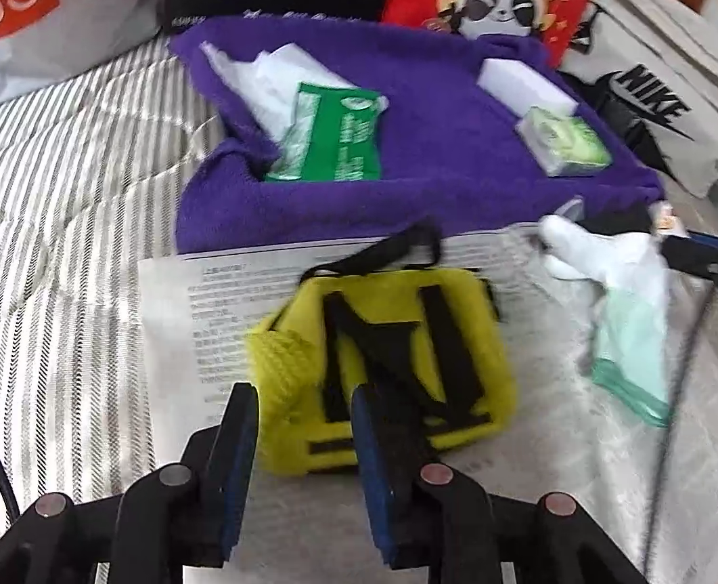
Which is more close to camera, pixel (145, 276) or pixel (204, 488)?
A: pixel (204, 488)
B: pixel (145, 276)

A

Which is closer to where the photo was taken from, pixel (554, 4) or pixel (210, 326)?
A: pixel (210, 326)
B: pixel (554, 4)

A

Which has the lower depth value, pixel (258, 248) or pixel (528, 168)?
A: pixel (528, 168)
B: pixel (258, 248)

B

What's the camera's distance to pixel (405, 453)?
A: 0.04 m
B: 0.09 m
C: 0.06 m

B

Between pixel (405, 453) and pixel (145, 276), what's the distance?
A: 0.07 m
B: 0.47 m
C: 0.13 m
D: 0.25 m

C

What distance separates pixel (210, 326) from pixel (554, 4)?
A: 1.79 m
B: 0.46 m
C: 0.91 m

B

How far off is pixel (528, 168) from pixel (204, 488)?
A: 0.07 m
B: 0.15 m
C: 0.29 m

C

